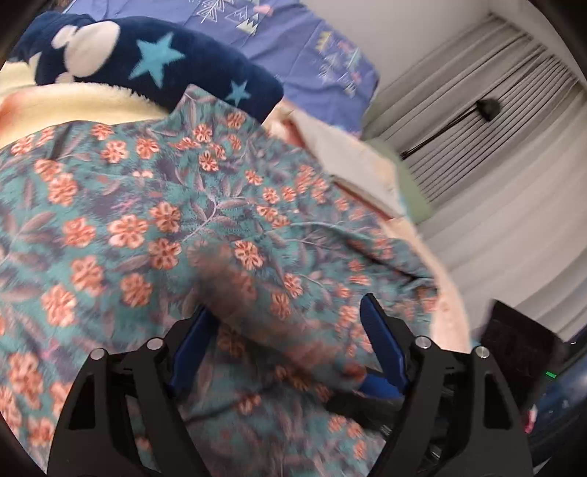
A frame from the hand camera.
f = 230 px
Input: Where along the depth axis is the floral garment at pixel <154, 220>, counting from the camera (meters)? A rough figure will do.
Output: 0.11 meters or so.
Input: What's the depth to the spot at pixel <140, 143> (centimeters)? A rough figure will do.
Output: Depth: 11 centimeters.
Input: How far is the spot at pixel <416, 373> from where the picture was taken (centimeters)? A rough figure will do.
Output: It's about 6 centimeters away.
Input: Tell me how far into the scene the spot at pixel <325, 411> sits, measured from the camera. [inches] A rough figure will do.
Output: It's roughly 4 inches from the lens.
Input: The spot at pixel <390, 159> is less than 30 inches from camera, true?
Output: No.
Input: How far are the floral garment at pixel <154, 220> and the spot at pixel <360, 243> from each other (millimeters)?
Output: Around 201 millimeters, point to point.
